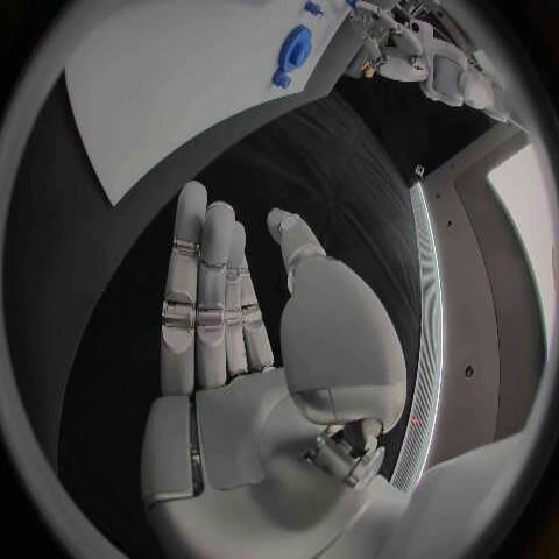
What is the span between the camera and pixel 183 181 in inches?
6.68

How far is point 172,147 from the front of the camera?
110 millimetres

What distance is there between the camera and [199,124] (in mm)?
119
